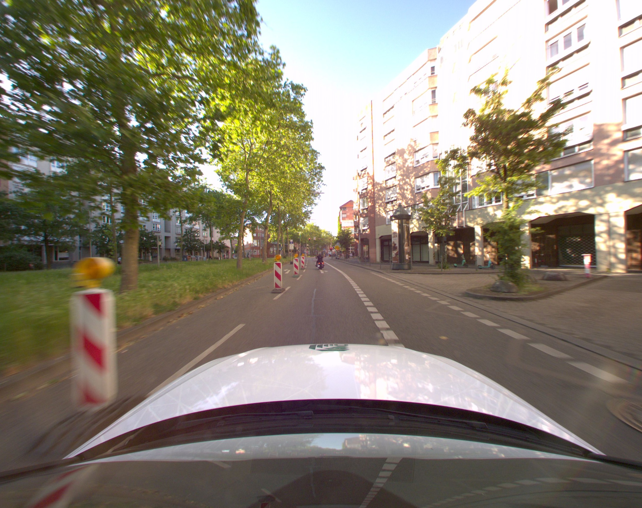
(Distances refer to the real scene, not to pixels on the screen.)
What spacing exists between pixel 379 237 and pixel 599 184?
62.7ft

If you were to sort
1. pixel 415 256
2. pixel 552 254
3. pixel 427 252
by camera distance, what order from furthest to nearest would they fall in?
pixel 415 256 → pixel 427 252 → pixel 552 254

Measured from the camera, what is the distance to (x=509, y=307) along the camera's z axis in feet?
21.3

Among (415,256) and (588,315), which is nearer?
(588,315)

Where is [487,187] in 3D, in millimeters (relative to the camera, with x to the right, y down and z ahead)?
(6416, -2529, 9490)

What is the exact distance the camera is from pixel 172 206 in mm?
6881

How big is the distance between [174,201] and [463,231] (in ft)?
78.2

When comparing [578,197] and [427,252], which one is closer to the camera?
[578,197]

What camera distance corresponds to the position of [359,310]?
21.5ft

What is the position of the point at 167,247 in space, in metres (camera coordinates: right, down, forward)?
(-40.13, -1.20, 61.14)

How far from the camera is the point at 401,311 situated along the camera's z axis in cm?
631

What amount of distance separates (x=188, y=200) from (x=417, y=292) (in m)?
8.57

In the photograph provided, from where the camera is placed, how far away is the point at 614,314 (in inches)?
215

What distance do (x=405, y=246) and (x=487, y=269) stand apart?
575cm

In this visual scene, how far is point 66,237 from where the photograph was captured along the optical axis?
87.9ft

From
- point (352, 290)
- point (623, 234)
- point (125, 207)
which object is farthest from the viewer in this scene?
point (623, 234)

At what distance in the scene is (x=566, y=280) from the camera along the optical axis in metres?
9.92

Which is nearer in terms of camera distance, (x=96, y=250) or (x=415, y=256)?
(x=415, y=256)

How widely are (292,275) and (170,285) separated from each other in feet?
30.1

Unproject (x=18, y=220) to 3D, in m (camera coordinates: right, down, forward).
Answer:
(-28.18, -2.86, 22.04)

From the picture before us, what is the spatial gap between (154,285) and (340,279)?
29.4 feet

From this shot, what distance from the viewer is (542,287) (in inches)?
334

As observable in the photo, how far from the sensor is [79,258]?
142 feet
